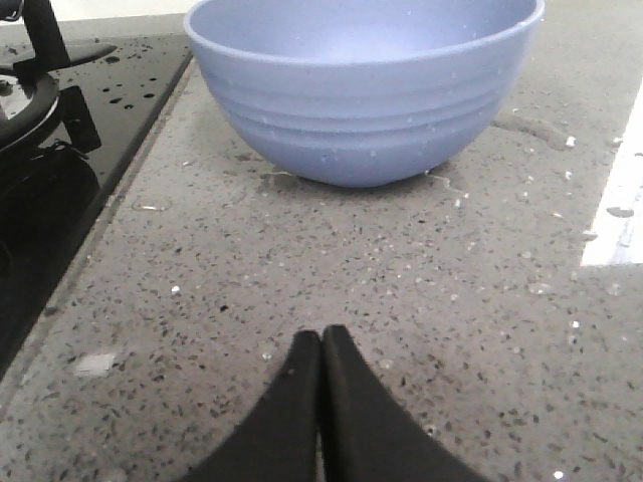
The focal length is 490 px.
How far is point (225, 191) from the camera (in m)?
0.240
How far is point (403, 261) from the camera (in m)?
0.192
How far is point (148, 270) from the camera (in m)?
0.195
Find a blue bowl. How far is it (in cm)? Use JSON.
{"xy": [354, 92], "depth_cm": 16.8}
